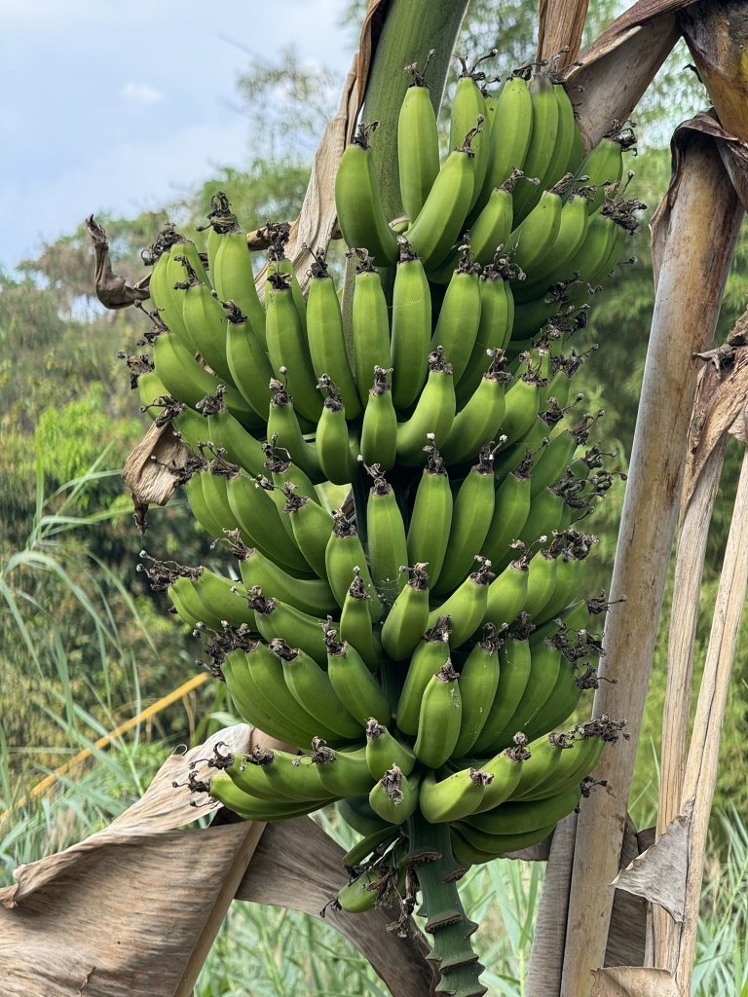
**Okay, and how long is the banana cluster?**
I make the banana cluster about 0.75 m.

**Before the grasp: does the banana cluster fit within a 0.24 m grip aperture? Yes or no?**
no

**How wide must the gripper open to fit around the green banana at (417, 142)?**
About 0.04 m across.

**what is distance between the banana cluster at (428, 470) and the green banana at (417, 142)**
Best guess: 0.31 m.

